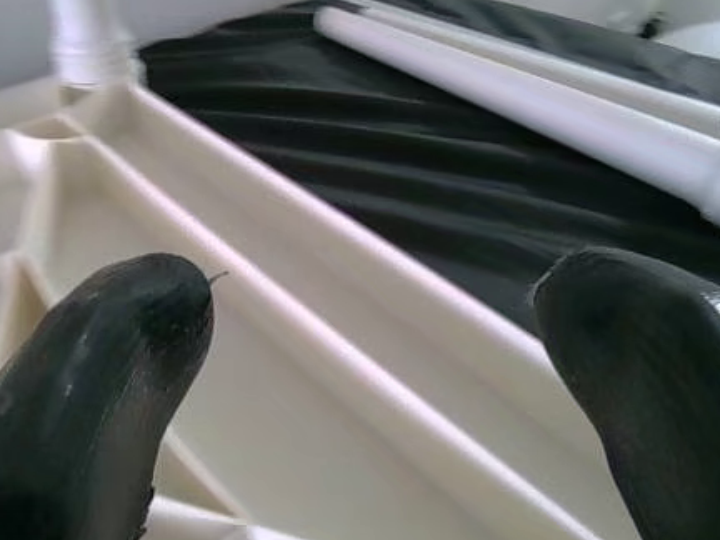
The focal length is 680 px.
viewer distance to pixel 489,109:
520 mm
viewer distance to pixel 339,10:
642 mm
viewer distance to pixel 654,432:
77 mm
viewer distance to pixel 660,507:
76 mm
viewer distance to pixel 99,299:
76 mm
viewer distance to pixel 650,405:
78 mm
